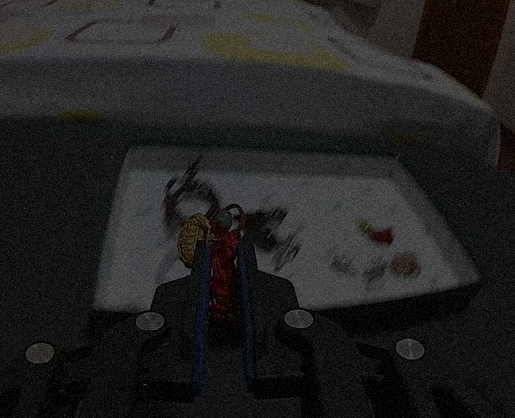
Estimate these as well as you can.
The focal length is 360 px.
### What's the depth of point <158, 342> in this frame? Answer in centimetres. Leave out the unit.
7.4

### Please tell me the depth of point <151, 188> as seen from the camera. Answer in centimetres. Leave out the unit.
36.1

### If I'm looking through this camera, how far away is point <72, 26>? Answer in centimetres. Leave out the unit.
63.7

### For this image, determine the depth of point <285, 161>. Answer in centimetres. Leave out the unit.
41.1

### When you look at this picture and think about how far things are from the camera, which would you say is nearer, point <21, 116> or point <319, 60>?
point <21, 116>

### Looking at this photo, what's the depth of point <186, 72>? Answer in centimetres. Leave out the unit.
51.3

